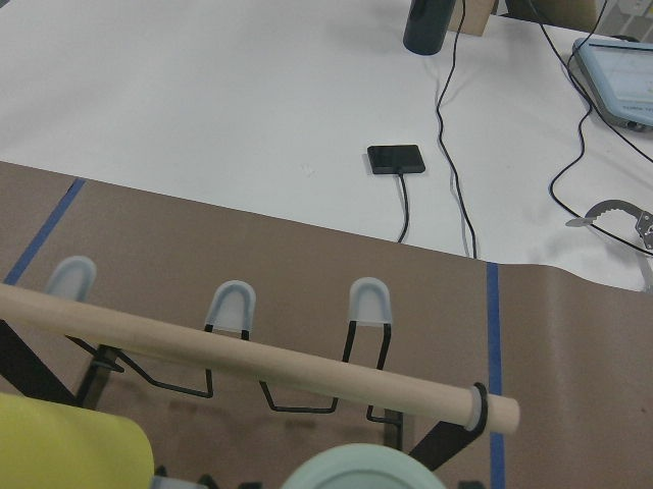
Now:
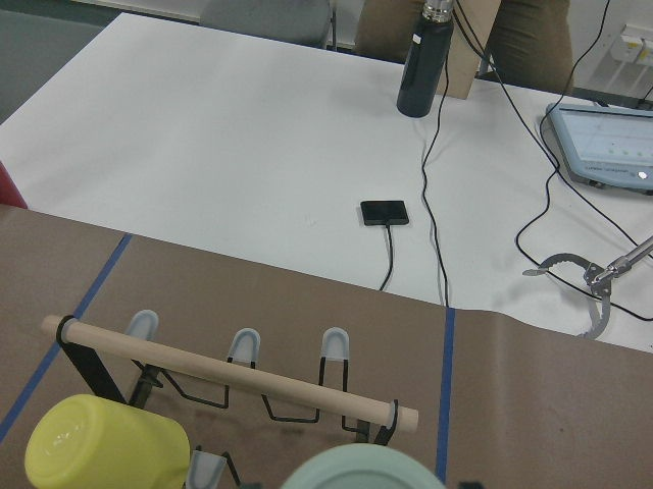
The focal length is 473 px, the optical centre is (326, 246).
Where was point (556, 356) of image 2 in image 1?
[627, 318]
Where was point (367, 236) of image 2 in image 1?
[377, 186]
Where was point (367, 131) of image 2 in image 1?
[371, 70]
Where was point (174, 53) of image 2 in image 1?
out of view
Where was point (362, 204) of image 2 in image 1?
[369, 149]
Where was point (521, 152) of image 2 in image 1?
[548, 92]
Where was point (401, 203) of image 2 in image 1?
[415, 148]
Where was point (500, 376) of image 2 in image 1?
[561, 345]
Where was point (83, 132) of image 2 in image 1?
[33, 71]
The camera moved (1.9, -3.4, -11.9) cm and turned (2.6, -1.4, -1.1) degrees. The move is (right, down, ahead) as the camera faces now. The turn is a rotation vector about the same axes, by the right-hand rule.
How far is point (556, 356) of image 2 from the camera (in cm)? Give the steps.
Match in image 1: (627, 318)
Lens distortion: small
With the camera's turn undone = (627, 318) rotated by (-2.6, 1.4, 1.1) degrees = (644, 348)
Disparity in x = 644 − 556 = 88 px
Pixels from centre = 644 − 326 = 318 px
Depth = (focal length × move right − pixels from centre × move ahead) ÷ disparity = (473 × 1.9 − 318 × (-11.9)) ÷ 88 = (898.7 − (-3784.2)) ÷ 88 = 4682.9 ÷ 88 = 53.2 cm
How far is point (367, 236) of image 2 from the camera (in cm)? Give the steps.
Match in image 1: (377, 186)
Lens distortion: small
With the camera's turn undone = (377, 186) rotated by (-2.6, 1.4, 1.1) degrees = (389, 209)
Disparity in y = 209 − 236 = -27 px
Pixels from centre = 209 − 246 = -37 px
Depth = (focal length × move down − pixels from centre × move ahead) ÷ disparity = (473 × (-3.4) − (-37) × (-11.9)) ÷ (-27) = (-1608.2 − 440.3) ÷ (-27) = -2048.5 ÷ (-27) = 75.9 cm
